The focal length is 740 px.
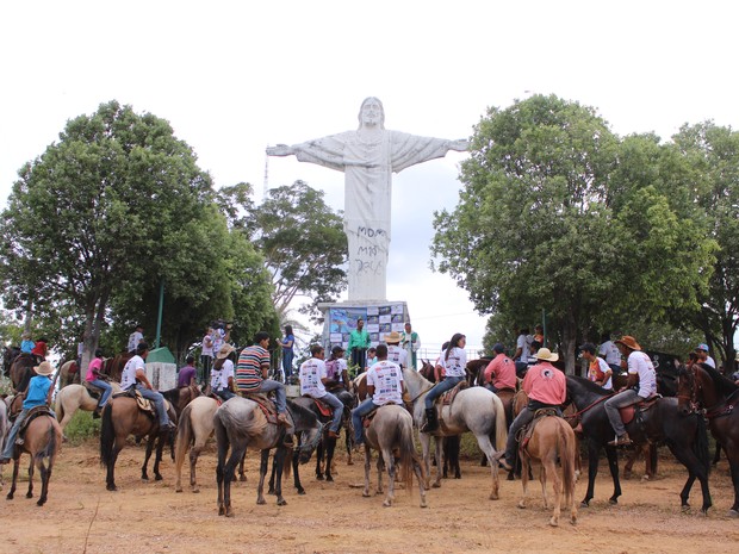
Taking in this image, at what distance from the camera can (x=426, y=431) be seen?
566 inches

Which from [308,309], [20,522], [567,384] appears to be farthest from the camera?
[308,309]

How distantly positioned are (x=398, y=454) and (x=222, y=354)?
3.94 meters

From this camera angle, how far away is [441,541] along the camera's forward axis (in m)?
9.72

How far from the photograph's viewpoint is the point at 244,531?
10242mm

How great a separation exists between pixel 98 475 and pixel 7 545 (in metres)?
7.03

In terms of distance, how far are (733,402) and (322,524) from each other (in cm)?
686

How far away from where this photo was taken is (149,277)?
28.3m

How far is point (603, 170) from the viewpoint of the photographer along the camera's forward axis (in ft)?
79.0

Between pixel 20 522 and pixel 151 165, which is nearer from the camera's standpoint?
pixel 20 522

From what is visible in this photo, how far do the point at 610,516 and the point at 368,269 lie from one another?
14.3 meters

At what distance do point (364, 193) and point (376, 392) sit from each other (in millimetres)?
13145

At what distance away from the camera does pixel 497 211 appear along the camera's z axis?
24281 mm

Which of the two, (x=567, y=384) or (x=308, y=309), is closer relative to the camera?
(x=567, y=384)

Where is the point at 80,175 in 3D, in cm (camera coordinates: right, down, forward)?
(-985, -345, 2527)

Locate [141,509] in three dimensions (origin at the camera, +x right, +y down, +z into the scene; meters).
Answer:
(-3.72, 3.78, 12.07)

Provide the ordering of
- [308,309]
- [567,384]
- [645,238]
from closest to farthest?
1. [567,384]
2. [645,238]
3. [308,309]

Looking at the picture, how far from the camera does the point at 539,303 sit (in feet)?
81.1

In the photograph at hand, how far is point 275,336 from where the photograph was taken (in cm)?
4084

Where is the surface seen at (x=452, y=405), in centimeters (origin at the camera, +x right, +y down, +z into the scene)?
(157, 244, 1405)

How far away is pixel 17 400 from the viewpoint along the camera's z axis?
51.8 ft

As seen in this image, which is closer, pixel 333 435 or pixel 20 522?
pixel 20 522

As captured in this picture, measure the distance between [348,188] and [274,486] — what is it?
44.2 ft
